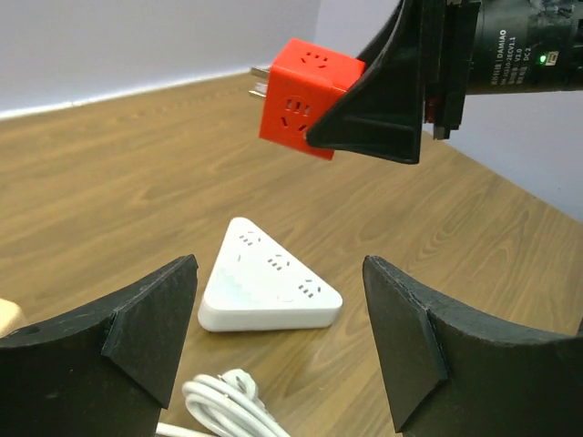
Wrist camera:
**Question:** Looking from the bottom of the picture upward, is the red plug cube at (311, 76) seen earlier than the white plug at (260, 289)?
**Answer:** no

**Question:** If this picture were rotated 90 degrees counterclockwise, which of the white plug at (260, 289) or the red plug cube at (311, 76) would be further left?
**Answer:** the red plug cube

